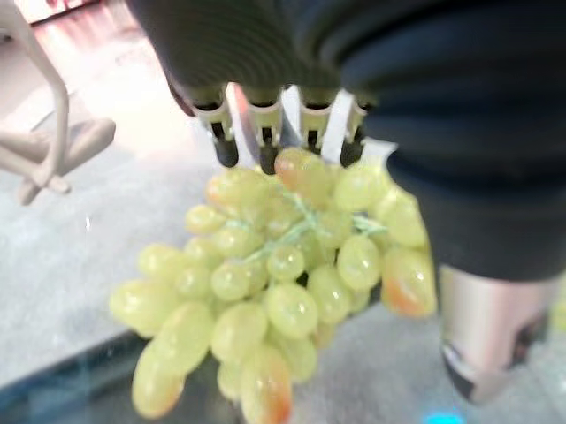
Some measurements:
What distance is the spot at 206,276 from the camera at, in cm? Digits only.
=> 14.7
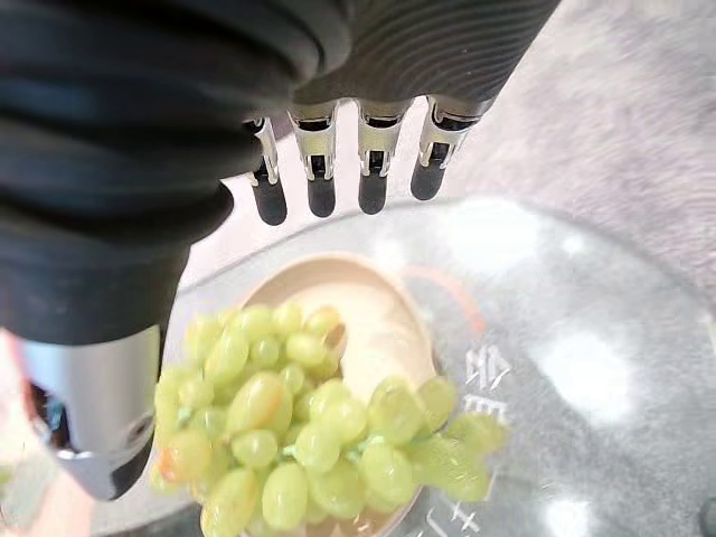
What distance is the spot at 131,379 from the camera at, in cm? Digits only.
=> 6.8
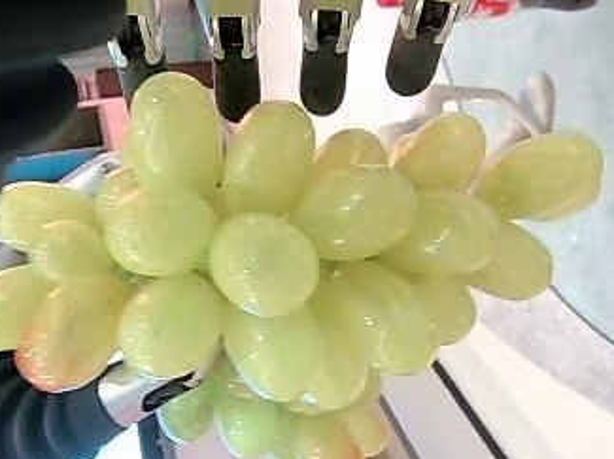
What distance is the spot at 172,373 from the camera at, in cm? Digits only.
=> 11.2
